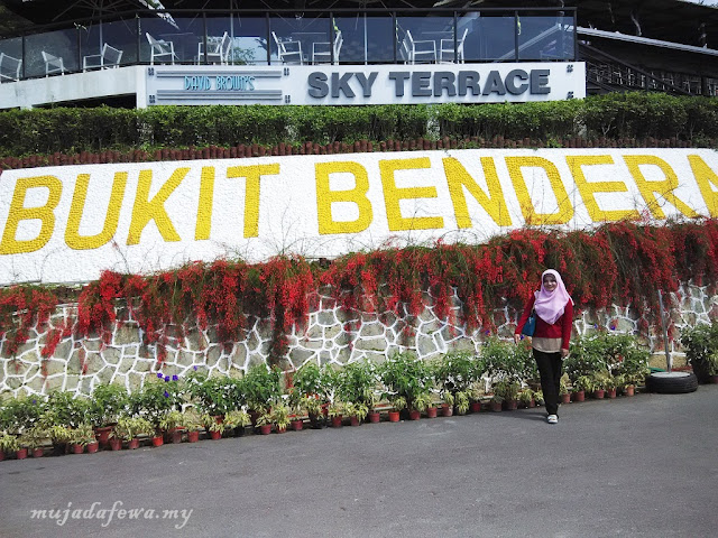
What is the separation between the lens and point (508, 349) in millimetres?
8867

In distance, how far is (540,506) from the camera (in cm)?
471

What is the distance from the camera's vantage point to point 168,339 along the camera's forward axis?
9547 mm

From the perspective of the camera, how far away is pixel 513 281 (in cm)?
1003

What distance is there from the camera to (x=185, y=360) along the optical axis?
9.52 meters

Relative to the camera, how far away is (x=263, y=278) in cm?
948

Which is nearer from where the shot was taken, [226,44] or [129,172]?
[129,172]

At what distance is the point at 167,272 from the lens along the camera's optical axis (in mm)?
9664

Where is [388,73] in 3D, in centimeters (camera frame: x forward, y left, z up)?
(1620, -74, 490)

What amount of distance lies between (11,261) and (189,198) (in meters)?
3.25

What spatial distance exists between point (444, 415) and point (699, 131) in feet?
36.3

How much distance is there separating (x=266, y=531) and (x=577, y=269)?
7101mm

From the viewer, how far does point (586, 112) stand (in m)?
14.4

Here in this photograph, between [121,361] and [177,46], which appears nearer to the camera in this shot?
[121,361]

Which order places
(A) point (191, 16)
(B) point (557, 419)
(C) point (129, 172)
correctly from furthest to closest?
(A) point (191, 16), (C) point (129, 172), (B) point (557, 419)

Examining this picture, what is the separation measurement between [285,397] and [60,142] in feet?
28.4

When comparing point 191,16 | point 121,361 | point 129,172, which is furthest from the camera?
point 191,16

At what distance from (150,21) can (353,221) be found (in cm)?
823

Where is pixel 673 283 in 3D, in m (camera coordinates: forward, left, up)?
(10.58, -5.14, -0.23)

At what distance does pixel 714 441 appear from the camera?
6230 mm

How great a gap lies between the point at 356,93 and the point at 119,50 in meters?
6.07

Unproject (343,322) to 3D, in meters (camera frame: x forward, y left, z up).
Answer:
(9.88, 0.23, -0.81)
